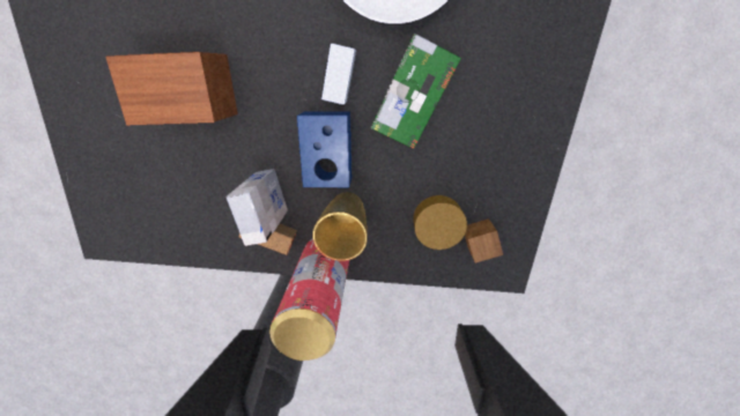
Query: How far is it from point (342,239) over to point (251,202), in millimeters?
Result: 98
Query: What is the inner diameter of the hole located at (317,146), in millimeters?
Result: 8
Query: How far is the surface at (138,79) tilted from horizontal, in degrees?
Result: 0
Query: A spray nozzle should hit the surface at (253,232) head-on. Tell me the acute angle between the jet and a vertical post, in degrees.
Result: 0
